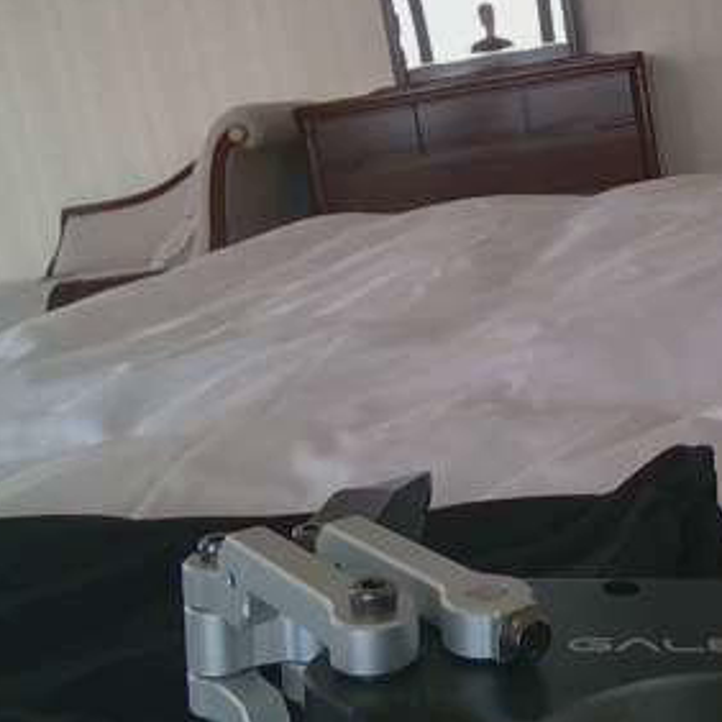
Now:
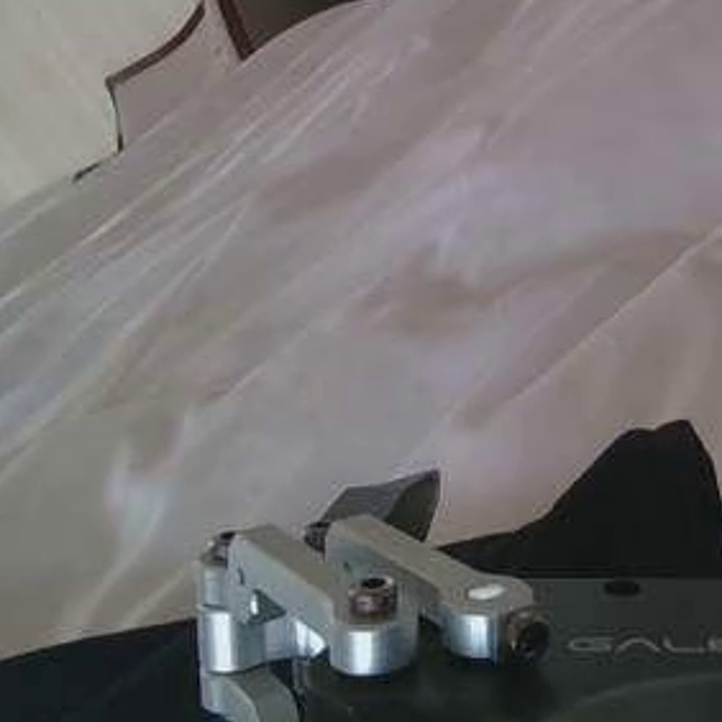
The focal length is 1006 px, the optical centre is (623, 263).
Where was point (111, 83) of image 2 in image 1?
[66, 215]
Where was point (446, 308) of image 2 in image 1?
[524, 416]
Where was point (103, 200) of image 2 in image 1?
[150, 307]
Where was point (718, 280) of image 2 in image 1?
[707, 427]
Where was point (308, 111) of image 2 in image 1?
[359, 285]
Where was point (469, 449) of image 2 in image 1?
[559, 476]
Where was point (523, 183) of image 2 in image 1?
[572, 361]
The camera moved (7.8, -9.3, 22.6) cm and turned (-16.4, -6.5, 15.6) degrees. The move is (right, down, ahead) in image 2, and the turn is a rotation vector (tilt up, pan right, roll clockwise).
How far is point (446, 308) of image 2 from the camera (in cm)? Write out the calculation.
Same point in image 1: (524, 416)
Lens distortion: small
Corrected for the turn = (524, 416) rotated by (16.4, 6.5, -15.6) degrees = (643, 135)
Parallax in x = 643 − 446 = 197 px
Pixels from centre = 643 − 623 = 20 px
Depth = (focal length × move right − pixels from centre × move ahead) ÷ parallax = (1006 × 7.8 − 20 × 22.6) ÷ 197 = (7846.8 − 452) ÷ 197 = 7394.8 ÷ 197 = 37.5 cm
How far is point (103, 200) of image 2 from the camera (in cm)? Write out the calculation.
Same point in image 1: (150, 307)
Lens distortion: small
Corrected for the turn = (150, 307) rotated by (16.4, 6.5, -15.6) degrees = (267, 131)
Parallax in x = 267 − 103 = 164 px
Pixels from centre = 267 − 623 = -356 px
Depth = (focal length × move right − pixels from centre × move ahead) ÷ parallax = (1006 × 7.8 − (-356) × 22.6) ÷ 164 = (7846.8 − (-8045.6)) ÷ 164 = 15892.4 ÷ 164 = 96.9 cm
